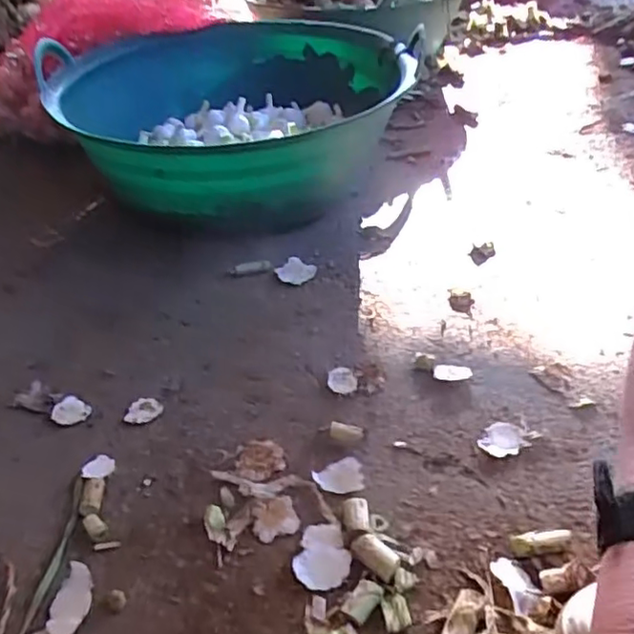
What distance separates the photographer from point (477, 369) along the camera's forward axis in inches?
26.28

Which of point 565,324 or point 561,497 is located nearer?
point 561,497

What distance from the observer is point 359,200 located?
38.49 inches

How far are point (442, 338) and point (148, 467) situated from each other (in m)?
0.35

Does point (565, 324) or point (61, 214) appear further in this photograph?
point (61, 214)

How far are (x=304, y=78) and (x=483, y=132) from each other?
34.3cm

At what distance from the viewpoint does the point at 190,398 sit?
0.64 meters

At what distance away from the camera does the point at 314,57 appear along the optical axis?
3.739ft

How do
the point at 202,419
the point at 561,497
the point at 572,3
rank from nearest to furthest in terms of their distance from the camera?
the point at 561,497 < the point at 202,419 < the point at 572,3

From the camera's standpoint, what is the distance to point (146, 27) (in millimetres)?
1126

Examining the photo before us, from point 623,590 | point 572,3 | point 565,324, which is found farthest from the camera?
point 572,3

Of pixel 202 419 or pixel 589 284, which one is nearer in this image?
pixel 202 419

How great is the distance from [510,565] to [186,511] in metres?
0.27

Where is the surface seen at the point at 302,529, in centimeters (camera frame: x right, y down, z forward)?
(-1.2, 17.6, 51.9)

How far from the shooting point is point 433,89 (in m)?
1.33

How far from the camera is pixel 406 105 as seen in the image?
1195 millimetres

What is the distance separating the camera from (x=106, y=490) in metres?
0.55

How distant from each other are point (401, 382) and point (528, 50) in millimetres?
1130

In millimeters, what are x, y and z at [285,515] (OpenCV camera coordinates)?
(-27, 167, 526)

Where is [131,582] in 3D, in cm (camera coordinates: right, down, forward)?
(-14.5, 20.8, 48.6)

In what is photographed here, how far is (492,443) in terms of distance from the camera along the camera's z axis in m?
0.58

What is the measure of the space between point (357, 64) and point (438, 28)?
1.178 feet

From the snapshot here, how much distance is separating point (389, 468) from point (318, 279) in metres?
0.31
